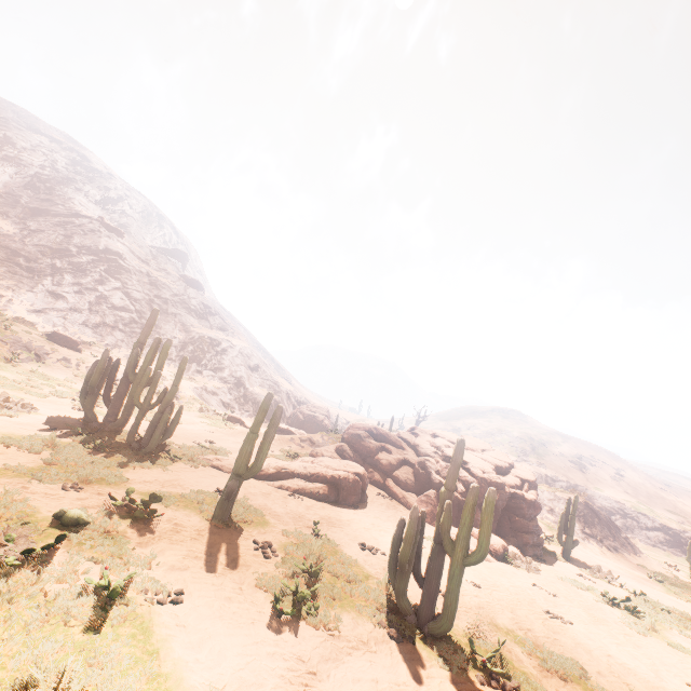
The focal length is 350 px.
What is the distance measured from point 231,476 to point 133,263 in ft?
178

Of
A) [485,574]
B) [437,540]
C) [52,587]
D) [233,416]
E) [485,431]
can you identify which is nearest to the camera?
[52,587]

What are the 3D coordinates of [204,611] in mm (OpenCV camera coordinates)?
(-2230, 4213, 5469)

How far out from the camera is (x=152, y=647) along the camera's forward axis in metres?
4.46

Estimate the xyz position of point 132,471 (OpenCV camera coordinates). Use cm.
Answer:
(-652, 385, 1056)

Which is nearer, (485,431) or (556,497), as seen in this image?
(556,497)

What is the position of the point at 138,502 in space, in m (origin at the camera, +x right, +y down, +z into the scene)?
(-5.06, 3.84, 8.45)

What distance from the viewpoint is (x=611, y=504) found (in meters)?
50.1

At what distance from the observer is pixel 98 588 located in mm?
5188

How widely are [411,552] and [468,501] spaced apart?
160 centimetres

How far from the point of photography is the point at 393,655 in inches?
231

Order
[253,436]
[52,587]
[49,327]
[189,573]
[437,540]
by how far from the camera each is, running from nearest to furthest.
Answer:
1. [52,587]
2. [189,573]
3. [437,540]
4. [253,436]
5. [49,327]

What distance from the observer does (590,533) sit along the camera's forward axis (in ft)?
89.2

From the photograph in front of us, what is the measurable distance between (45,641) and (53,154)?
293 ft

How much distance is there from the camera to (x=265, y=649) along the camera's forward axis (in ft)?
16.6

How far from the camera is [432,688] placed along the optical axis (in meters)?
5.37

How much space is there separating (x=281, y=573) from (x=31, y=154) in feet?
279

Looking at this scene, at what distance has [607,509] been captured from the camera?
4962 cm

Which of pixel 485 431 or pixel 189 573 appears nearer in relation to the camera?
pixel 189 573

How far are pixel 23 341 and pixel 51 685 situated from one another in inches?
1079

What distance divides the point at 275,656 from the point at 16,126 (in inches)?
3781

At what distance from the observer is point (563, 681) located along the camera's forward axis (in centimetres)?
678

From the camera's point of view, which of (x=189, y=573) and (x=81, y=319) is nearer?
(x=189, y=573)
